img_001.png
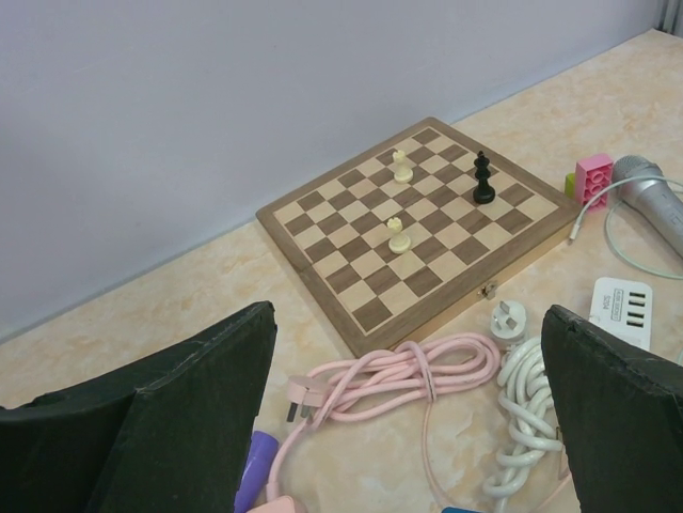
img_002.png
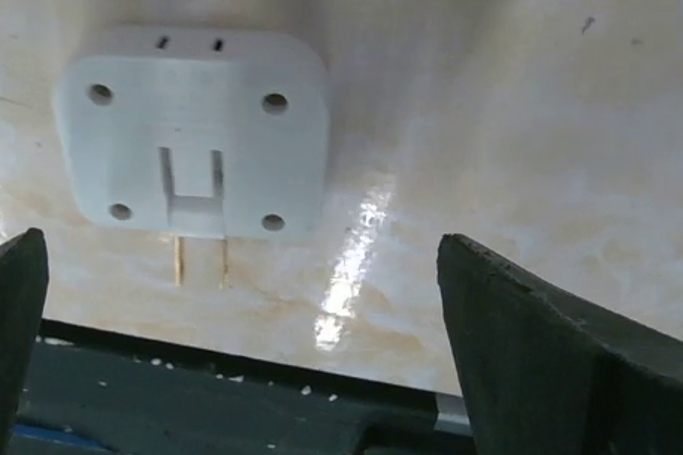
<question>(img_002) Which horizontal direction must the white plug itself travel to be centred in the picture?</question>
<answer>right</answer>
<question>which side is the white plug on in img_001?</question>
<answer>right</answer>
